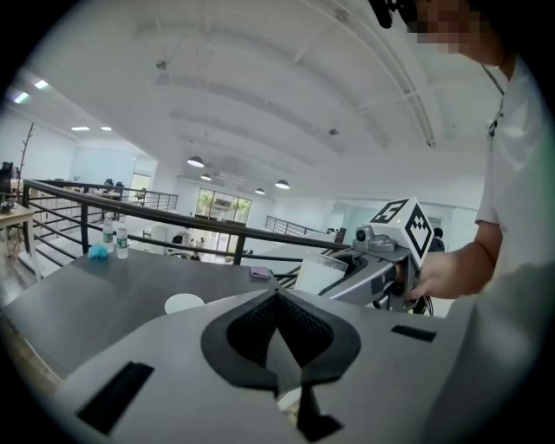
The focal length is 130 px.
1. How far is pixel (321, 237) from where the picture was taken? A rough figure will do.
3.7 metres.
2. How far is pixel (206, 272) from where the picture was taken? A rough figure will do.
0.7 metres.
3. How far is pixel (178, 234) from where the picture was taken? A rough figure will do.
7.0 metres.
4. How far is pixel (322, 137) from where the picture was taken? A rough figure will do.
3.4 metres.
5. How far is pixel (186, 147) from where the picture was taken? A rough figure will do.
4.9 metres.
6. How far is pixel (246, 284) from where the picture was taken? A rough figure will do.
0.7 metres.
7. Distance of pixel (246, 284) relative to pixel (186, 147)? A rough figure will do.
6.9 metres.
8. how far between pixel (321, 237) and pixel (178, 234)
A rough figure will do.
8.2 metres.
